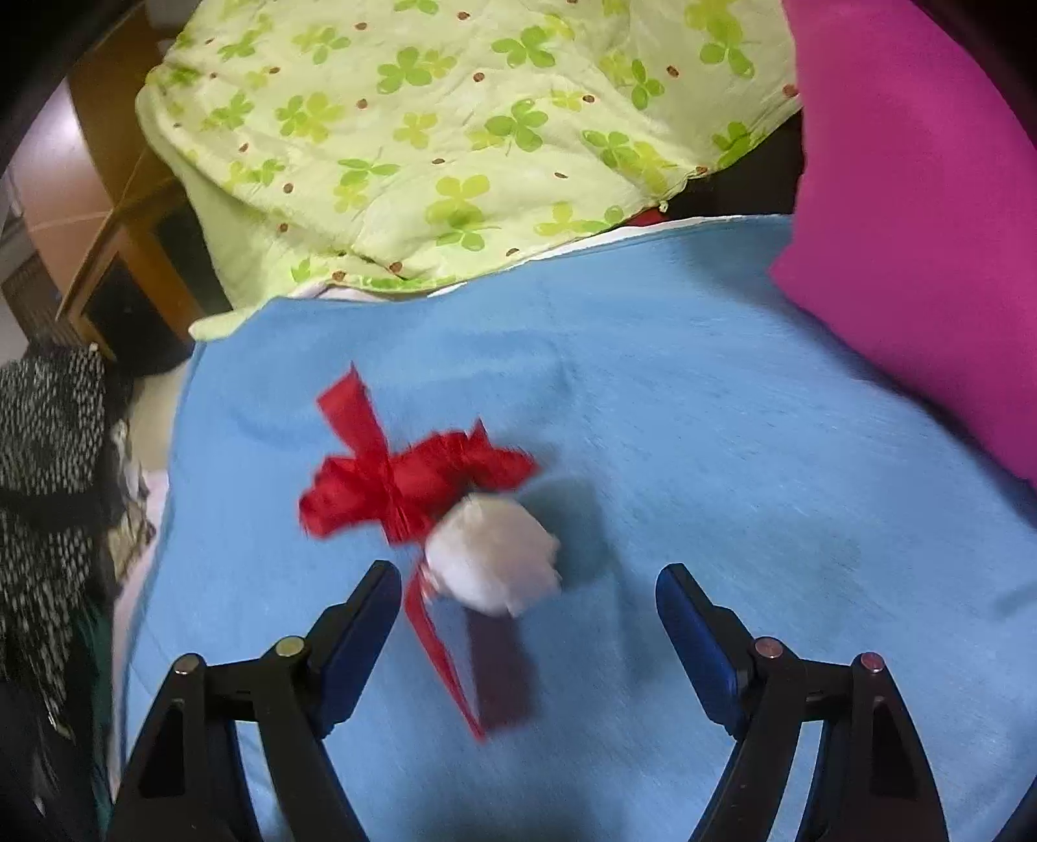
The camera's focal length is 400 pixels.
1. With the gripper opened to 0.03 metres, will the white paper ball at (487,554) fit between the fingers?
No
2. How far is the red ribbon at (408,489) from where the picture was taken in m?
About 0.194 metres
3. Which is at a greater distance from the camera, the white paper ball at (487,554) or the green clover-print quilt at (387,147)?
The green clover-print quilt
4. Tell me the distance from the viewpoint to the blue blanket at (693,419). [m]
About 0.209 metres
